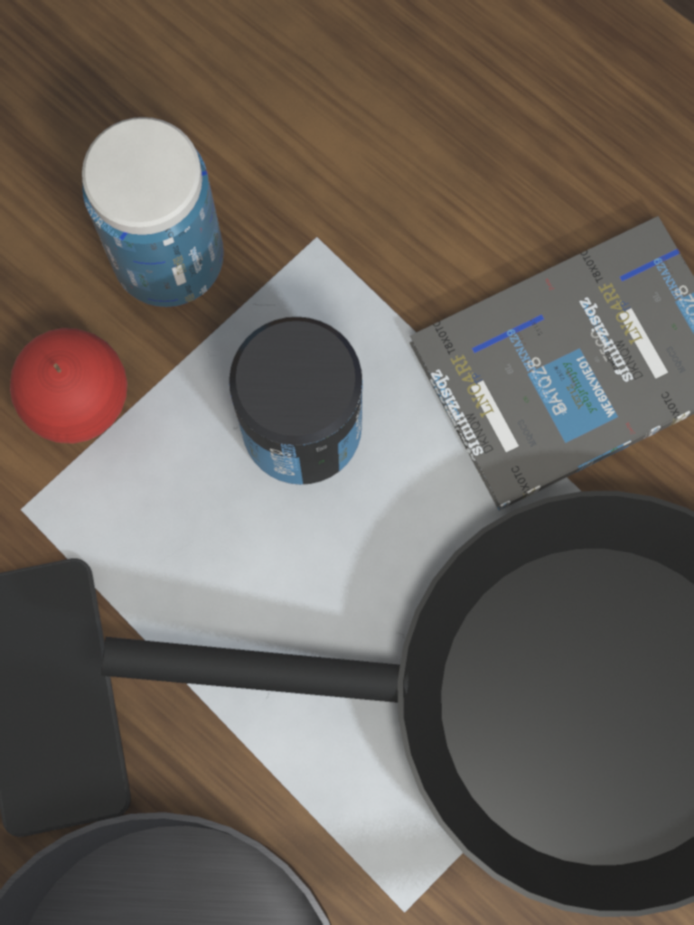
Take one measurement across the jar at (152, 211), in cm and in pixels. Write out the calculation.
Actual size ≈ 6.8 cm
Opposite edges: (94, 226), (211, 197)
Size in the image = √((211 − 94)² + (226 − 197)²) = 121 px
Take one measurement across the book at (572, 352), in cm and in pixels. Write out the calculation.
Actual size ≈ 12.1 cm
Opposite edges: (534, 275), (620, 449)
Size in the image = √((620 − 534)² + (449 − 275)²) = 194 px
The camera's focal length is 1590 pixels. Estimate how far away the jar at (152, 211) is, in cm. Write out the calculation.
Distance from the camera = focal length × actual size ÷ size in the image = 1590 × 6.8 ÷ 121 = 89.4 cm
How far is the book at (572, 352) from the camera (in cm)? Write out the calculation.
Distance from the camera = focal length × actual size ÷ size in the image = 1590 × 12.1 ÷ 194 = 99.2 cm
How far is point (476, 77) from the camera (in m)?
1.037
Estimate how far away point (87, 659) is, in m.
0.942
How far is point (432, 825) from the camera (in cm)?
92.7
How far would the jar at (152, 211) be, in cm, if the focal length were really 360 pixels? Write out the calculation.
Distance from the camera = focal length × actual size ÷ size in the image = 360 × 6.8 ÷ 121 = 20.2 cm
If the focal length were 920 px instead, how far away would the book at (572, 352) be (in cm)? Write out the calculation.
Distance from the camera = focal length × actual size ÷ size in the image = 920 × 12.1 ÷ 194 = 57.4 cm
